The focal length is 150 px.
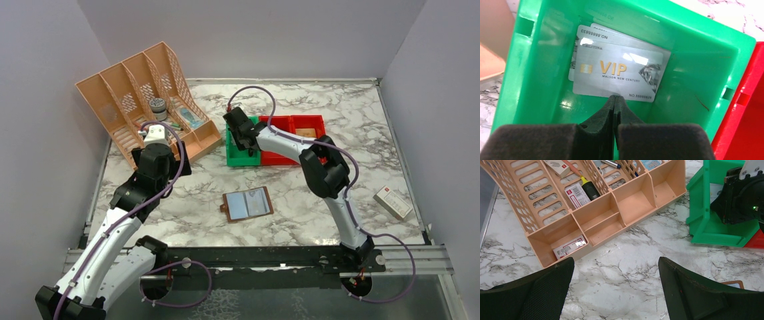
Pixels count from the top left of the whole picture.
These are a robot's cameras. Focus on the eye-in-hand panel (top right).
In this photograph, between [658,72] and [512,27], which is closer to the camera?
[512,27]

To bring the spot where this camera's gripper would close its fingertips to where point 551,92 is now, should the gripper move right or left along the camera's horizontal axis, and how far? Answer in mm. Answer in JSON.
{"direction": "left", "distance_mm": 50}

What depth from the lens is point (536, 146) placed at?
3.0cm

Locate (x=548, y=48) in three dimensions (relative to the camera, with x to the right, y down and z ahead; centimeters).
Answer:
(-4.2, -1.8, 8.0)

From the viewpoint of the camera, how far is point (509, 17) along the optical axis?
0.395ft

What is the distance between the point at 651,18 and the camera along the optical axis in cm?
7.3

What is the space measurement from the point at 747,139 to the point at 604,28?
8.19 inches

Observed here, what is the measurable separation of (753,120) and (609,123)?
0.607 ft

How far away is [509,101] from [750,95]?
129mm

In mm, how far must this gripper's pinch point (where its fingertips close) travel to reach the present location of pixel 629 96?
14

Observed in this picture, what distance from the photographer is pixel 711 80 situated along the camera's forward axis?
9.1cm

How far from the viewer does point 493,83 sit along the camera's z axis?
0.135 metres

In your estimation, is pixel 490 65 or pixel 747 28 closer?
pixel 490 65

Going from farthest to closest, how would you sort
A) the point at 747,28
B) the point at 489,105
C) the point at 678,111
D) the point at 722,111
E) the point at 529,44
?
the point at 747,28
the point at 489,105
the point at 678,111
the point at 722,111
the point at 529,44

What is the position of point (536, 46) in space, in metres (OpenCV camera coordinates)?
(-0.040, -0.016, 0.066)

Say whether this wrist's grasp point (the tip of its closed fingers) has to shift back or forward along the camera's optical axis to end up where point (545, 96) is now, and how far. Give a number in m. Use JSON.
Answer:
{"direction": "back", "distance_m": 0.046}

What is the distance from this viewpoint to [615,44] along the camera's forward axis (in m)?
0.140

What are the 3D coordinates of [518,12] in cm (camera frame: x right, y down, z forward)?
(-4.4, -2.9, 6.0)

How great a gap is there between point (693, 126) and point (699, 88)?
0.076 meters

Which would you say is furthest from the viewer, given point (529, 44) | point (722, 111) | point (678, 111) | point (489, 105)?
point (489, 105)

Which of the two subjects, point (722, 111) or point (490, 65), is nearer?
point (722, 111)

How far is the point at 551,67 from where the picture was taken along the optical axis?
97 mm

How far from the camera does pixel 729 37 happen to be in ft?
0.251

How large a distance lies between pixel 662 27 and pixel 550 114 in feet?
0.393

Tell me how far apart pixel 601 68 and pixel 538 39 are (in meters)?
0.079

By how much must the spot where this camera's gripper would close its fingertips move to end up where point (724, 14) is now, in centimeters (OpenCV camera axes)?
(11.7, -9.2, 0.8)

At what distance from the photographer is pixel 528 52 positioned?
0.063 metres
